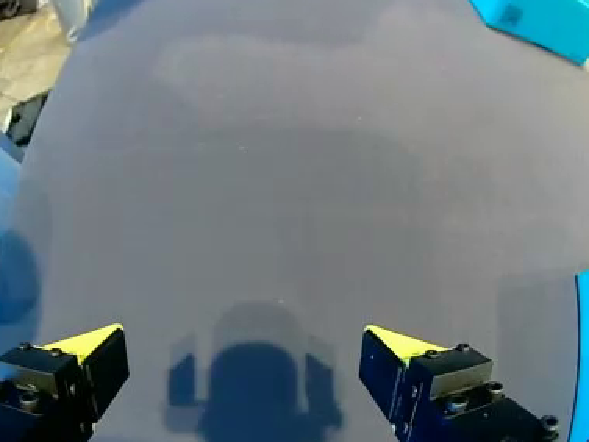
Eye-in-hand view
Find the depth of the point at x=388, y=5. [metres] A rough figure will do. Somewhere near 0.40 m.
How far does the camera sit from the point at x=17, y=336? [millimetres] Looks like 214 mm.
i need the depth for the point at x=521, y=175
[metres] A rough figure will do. Depth: 0.32 m.
